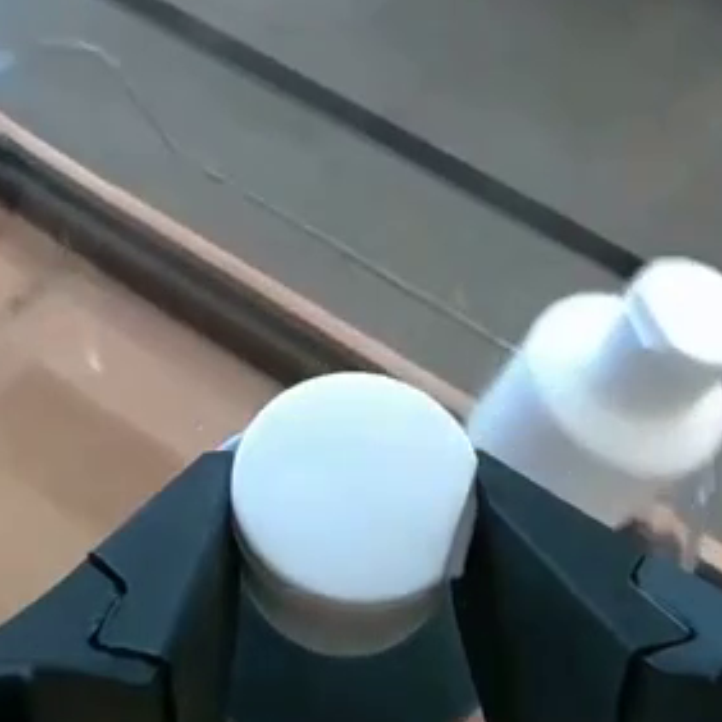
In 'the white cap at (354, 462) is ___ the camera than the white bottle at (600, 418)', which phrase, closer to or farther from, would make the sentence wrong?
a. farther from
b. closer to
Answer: a.
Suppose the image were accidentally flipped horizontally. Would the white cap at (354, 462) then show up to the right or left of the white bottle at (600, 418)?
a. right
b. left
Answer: a.
